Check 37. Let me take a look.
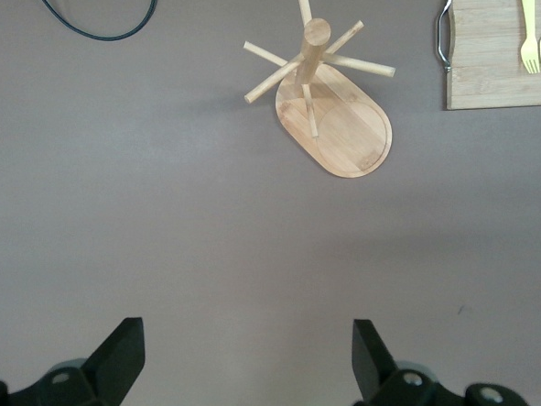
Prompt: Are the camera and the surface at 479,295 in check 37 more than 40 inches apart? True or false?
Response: False

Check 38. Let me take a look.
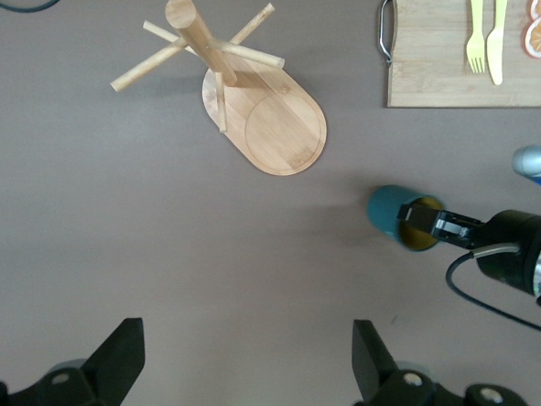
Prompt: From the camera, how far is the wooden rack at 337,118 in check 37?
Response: 23.7 inches

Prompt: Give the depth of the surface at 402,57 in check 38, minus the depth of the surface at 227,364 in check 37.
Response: -5.4 inches

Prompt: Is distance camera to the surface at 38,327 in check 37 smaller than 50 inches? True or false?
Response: True

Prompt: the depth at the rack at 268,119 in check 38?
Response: 22.0 inches

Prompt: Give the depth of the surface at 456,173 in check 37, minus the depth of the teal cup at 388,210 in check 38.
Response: 4.9 inches

